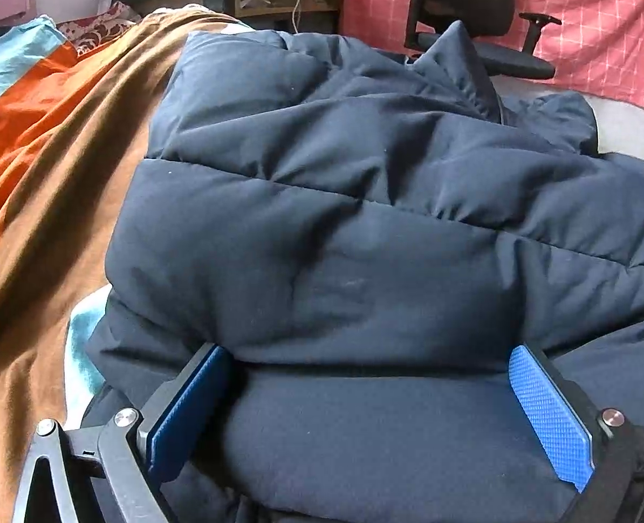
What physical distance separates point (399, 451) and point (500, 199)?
0.285 ft

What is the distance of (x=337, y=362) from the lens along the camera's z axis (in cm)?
10.0

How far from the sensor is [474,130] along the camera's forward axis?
0.375 feet

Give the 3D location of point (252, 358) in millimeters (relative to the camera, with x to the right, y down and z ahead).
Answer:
(-24, 32, 106)

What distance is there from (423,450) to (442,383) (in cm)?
2.7

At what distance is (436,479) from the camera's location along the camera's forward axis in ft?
0.236

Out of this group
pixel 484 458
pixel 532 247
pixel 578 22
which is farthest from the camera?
pixel 578 22

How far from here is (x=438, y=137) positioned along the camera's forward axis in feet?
0.374

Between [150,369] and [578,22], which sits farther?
[578,22]

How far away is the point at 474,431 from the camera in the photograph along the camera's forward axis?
82 millimetres

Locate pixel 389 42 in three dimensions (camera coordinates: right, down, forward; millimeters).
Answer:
(279, -1004, 1251)

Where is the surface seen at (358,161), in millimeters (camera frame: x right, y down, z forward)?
(12, -33, 104)

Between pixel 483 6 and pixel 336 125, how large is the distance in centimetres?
143.3

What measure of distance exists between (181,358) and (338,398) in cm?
5.5

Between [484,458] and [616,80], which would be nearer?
[484,458]

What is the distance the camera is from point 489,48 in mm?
902

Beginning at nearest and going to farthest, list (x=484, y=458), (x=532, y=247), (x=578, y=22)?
1. (x=484, y=458)
2. (x=532, y=247)
3. (x=578, y=22)

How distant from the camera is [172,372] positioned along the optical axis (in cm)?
10.3

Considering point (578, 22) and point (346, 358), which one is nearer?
point (346, 358)

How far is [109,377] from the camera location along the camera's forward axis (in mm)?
100

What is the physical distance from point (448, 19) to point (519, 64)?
450 millimetres

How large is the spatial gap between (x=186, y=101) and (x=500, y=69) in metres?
1.061

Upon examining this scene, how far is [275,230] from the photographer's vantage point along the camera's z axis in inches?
3.91
